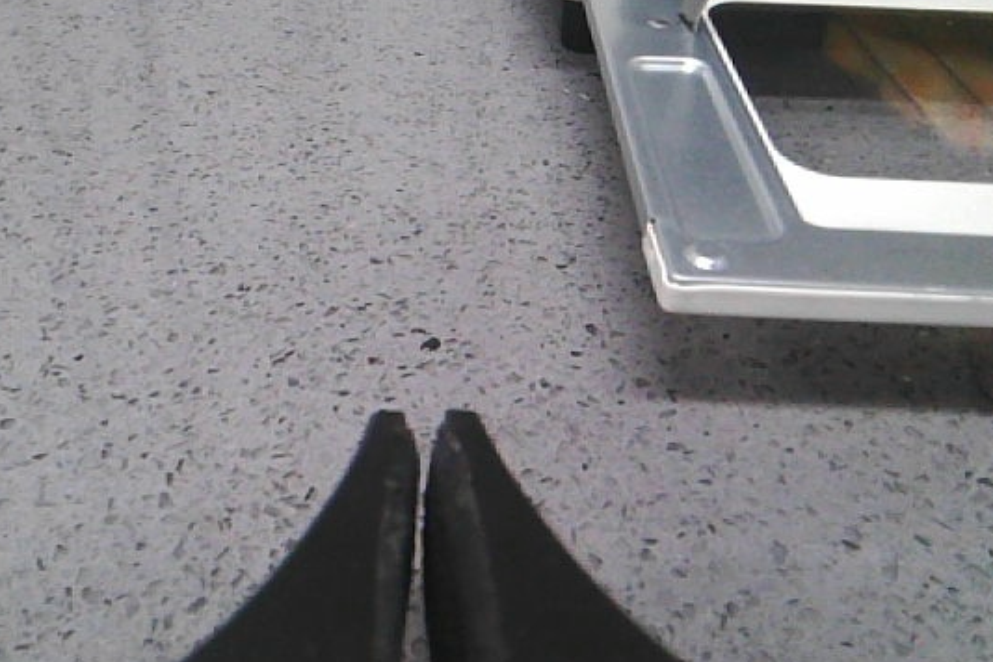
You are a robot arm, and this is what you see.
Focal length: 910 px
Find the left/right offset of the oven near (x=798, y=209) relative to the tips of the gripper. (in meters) 0.070 to the right
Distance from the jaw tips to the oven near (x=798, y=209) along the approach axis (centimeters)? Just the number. 6.2
